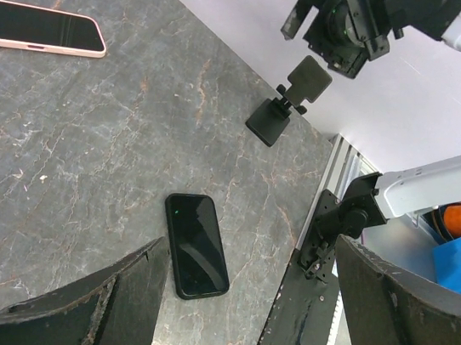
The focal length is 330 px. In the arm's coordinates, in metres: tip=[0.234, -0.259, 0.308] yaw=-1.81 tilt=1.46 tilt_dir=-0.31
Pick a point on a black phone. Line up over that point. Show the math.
Black phone: at (197, 243)
Going straight down, the gripper lands at: (112, 338)
Error right in the image ~ 0.086 m
Error up in the image ~ 0.133 m
Image right, in the arm's axes = (cos(yaw), sin(yaw)) = (cos(-1.81), sin(-1.81)) = (-0.237, -0.972)
Image up, in the arm's axes = (-sin(yaw), cos(yaw)) = (0.972, -0.237)
Move = error right * image right + error up * image up = 0.086 * (-0.237, -0.972) + 0.133 * (0.972, -0.237) = (0.109, -0.115) m
Goal = tip + move = (0.234, -0.259) + (0.109, -0.115) = (0.343, -0.374) m
Length of the move = sqrt(0.109**2 + (-0.115)**2) = 0.158 m
Lined up before the move (within 0.02 m)? 0.158 >= 0.02, so no
